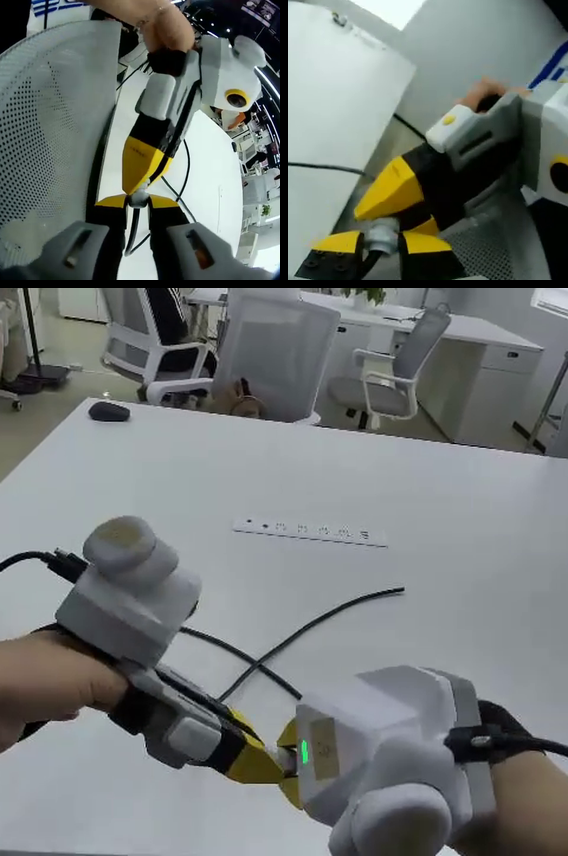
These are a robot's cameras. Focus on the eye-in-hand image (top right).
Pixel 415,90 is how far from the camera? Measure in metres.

Approximately 2.479 metres.

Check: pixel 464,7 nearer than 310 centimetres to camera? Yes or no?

Yes.

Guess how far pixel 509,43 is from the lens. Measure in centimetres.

Approximately 217.5 centimetres.

